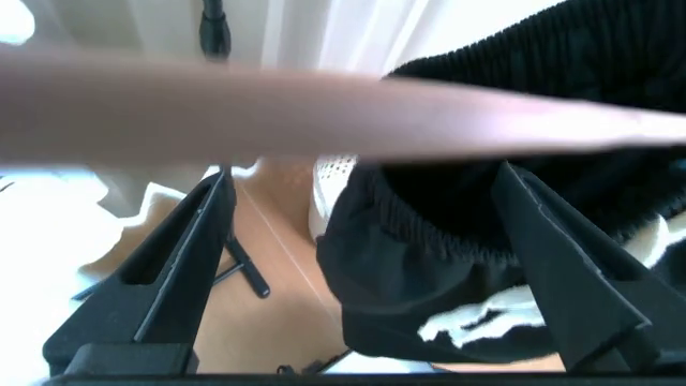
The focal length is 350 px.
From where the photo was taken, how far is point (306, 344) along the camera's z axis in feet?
3.46

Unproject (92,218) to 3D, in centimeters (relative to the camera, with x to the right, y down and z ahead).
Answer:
(-43.1, 4.2, 59.8)

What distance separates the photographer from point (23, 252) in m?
0.52

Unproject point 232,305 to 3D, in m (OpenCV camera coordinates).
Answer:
(-0.331, 0.342, 1.060)

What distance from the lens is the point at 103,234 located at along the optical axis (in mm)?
644

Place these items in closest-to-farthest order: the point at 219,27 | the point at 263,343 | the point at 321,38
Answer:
the point at 219,27 → the point at 321,38 → the point at 263,343

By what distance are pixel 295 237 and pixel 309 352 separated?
370mm

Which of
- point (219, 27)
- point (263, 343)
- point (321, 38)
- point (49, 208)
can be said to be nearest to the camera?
point (219, 27)

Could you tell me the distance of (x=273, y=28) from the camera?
0.69 metres

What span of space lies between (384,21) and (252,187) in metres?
0.70

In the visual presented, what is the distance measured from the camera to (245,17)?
641mm

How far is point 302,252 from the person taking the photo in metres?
1.18

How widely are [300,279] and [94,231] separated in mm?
647

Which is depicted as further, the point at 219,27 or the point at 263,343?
the point at 263,343

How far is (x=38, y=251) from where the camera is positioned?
538mm

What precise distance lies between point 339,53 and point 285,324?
80.4cm

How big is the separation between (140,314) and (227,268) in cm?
106.8

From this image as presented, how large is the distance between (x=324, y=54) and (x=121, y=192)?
0.62m

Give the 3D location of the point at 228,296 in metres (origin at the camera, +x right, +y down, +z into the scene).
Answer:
(-0.343, 0.318, 1.069)

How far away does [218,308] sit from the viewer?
104.8 centimetres

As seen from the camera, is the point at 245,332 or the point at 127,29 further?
the point at 245,332

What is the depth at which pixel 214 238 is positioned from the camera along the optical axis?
0.14m

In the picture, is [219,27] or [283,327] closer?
[219,27]
